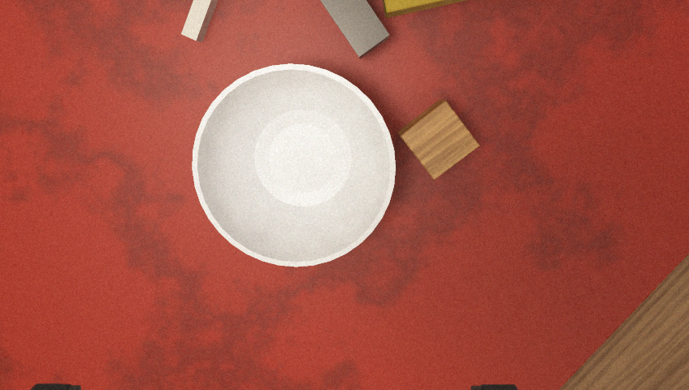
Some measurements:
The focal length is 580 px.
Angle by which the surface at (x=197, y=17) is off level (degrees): 0
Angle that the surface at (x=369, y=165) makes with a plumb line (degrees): 38
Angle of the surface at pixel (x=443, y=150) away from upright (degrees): 90
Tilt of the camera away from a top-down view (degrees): 11
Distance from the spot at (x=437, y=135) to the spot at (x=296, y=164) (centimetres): 9
